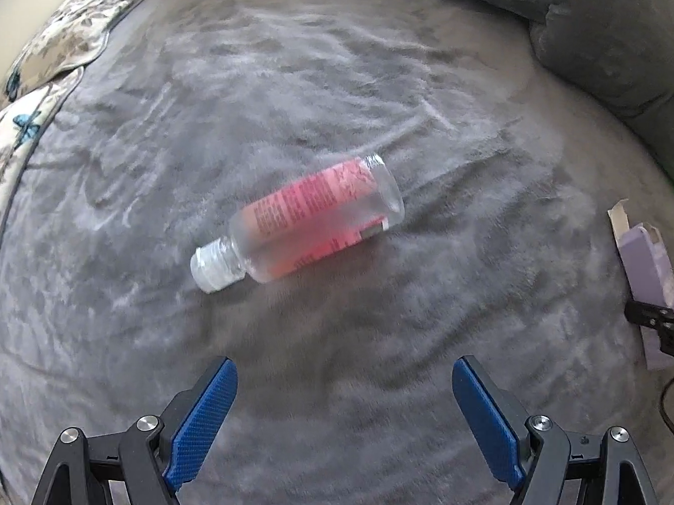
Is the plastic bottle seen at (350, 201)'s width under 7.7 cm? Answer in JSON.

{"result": true}

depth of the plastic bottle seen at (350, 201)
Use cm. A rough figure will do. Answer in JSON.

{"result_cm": 15}

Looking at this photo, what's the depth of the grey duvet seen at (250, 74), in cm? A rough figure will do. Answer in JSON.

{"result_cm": 24}

